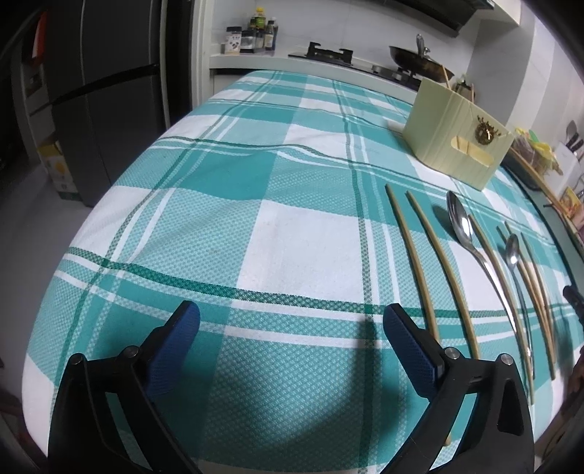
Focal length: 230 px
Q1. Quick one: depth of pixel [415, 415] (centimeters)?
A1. 8.3 cm

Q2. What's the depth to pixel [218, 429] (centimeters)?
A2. 7.4 cm

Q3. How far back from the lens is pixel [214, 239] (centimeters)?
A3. 14.4 cm

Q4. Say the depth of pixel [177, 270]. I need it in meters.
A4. 0.125 m

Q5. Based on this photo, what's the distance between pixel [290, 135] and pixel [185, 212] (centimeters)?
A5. 16.9 cm

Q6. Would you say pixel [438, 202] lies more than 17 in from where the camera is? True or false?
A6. false

